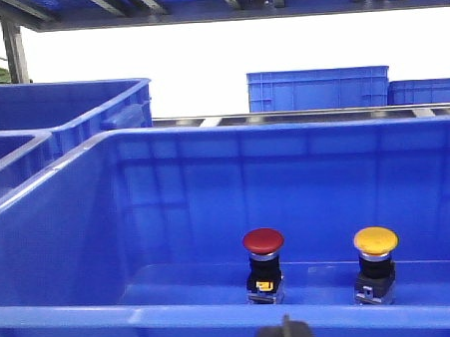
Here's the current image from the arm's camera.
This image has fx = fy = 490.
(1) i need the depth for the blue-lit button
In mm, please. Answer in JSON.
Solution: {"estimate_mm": null}
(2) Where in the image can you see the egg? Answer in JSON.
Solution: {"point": null}
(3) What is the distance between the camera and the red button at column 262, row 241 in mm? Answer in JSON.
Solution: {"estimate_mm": 455}
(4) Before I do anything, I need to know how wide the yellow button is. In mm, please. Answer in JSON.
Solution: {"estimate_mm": 39}
